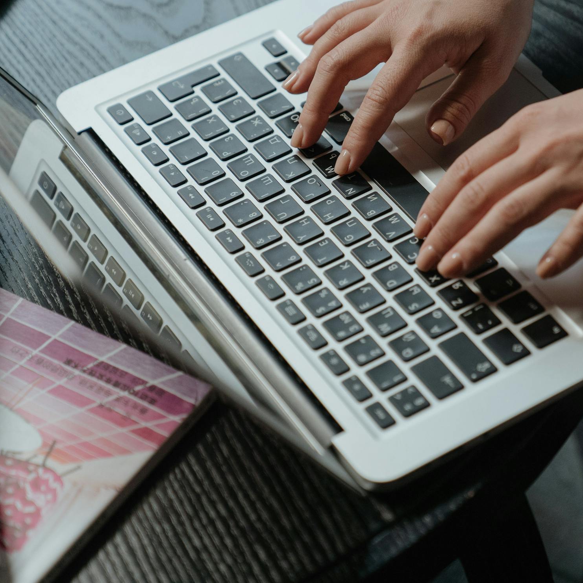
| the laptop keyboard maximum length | 10.0 in |
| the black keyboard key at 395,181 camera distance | 26.4 in |
